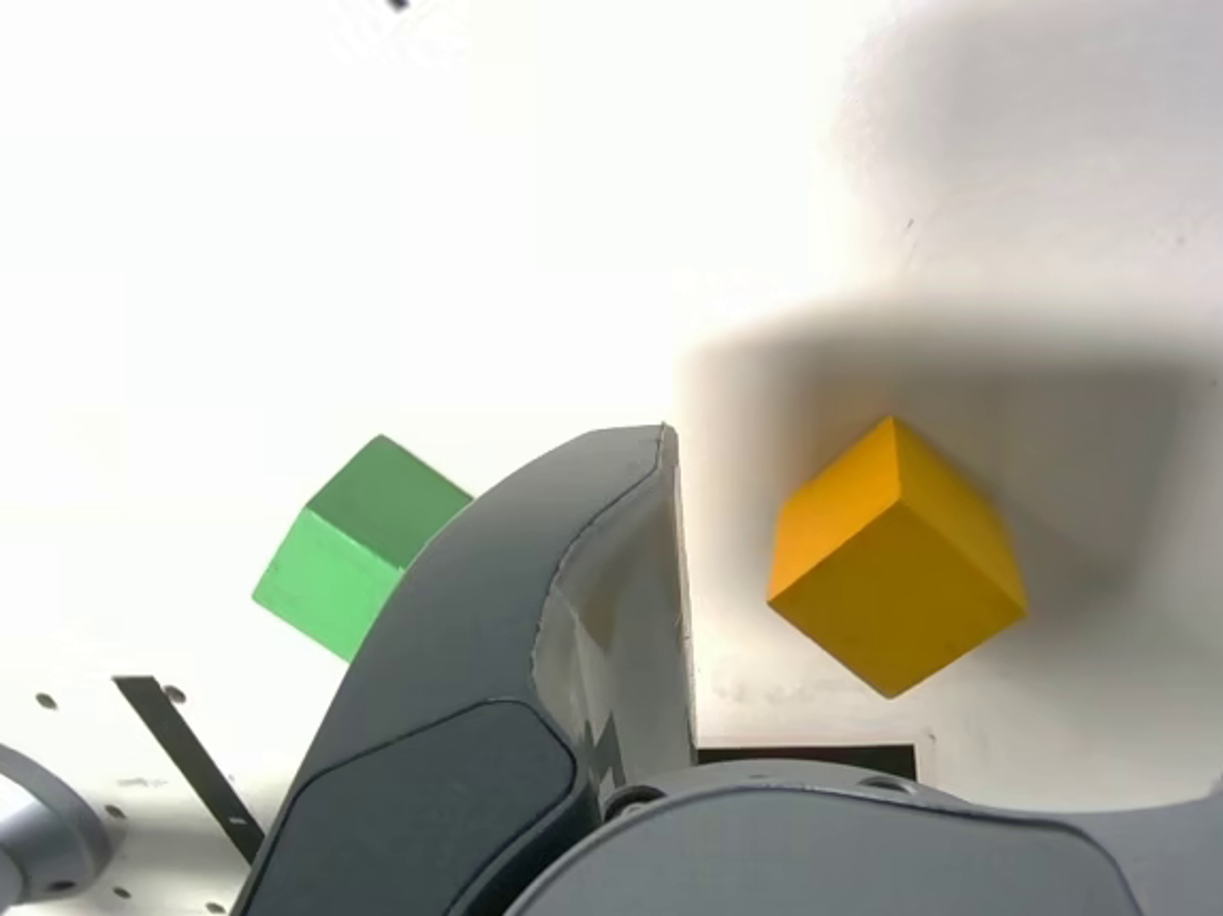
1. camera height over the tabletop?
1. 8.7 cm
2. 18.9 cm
2
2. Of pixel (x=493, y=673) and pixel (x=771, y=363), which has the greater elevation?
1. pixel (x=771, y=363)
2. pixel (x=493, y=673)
2
